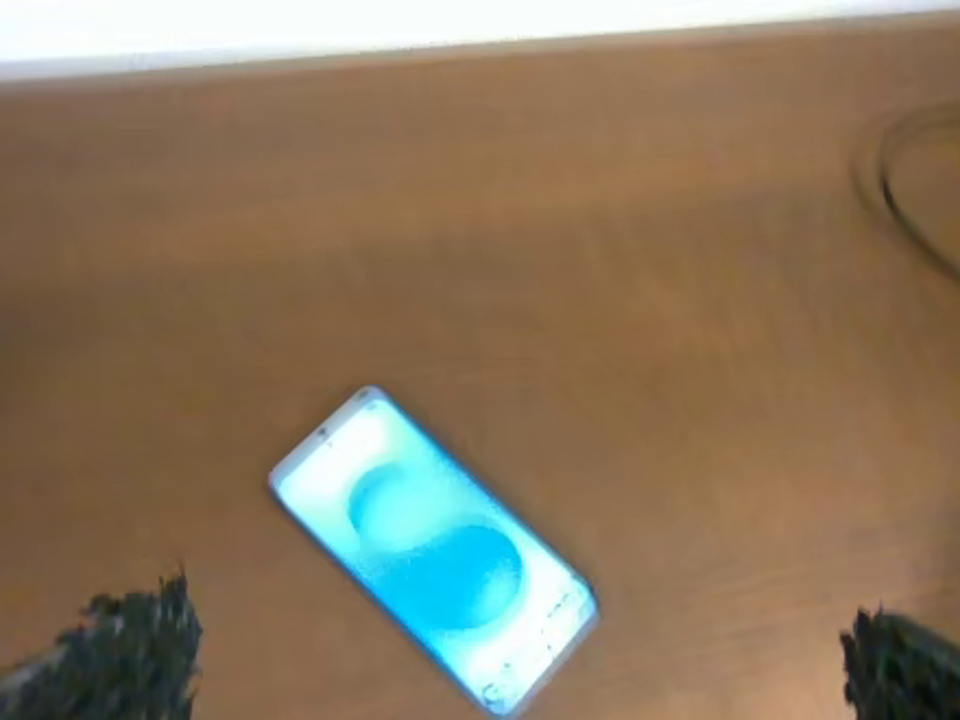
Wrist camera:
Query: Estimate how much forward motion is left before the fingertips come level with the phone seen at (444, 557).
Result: 211 millimeters
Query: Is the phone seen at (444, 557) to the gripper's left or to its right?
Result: Left
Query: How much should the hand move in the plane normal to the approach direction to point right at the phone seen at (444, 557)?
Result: Left: 46 millimeters, down: 157 millimeters
